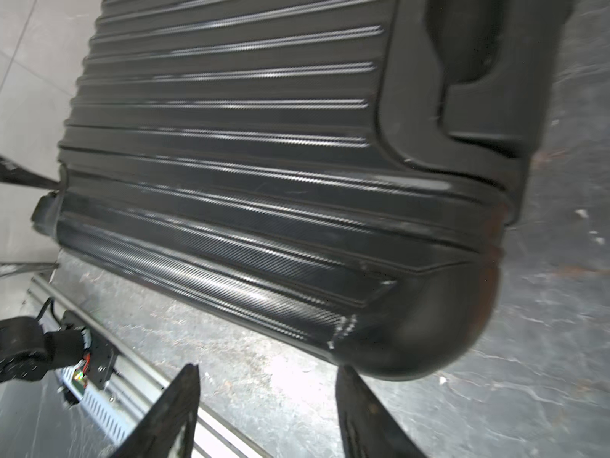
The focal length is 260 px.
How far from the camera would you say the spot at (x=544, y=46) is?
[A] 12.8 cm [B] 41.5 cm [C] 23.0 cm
A
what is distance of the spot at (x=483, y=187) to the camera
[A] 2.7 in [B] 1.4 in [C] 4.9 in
C
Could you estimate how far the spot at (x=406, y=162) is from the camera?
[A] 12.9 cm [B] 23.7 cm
A
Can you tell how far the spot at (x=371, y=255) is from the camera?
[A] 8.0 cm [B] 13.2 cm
B
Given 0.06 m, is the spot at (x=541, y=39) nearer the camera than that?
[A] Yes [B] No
B
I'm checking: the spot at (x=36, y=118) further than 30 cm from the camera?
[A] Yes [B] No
A
